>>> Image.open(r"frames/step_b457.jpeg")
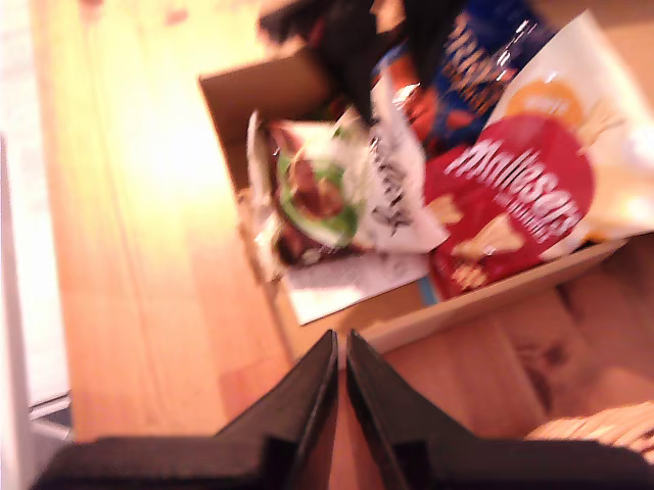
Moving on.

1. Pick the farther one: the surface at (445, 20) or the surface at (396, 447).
surface at (445, 20)
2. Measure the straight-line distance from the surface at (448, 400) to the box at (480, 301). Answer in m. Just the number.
0.073
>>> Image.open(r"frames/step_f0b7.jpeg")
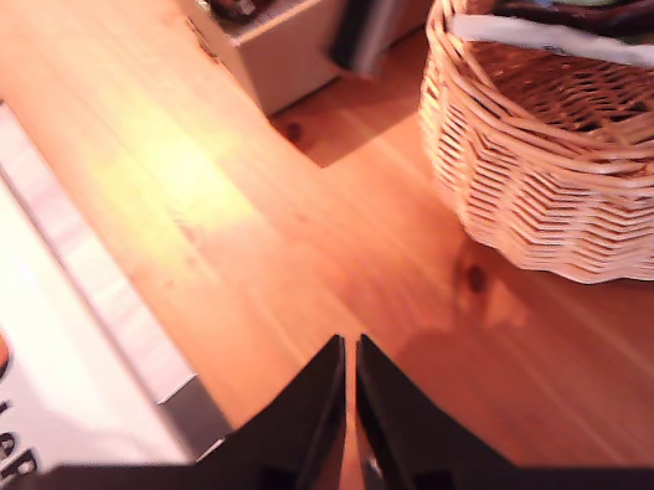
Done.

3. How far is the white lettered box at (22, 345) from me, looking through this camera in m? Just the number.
0.330
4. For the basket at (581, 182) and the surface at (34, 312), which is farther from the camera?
surface at (34, 312)
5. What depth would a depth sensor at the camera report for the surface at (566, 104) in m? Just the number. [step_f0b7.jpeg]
0.337
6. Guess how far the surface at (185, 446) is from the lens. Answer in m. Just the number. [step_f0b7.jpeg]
0.294
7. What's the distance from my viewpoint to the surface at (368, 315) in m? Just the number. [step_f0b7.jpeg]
0.314
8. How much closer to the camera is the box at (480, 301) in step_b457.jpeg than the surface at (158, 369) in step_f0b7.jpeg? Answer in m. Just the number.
0.065
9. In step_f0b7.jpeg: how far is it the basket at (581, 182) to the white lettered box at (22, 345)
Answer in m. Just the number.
0.306
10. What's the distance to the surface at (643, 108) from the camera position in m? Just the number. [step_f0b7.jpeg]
0.328
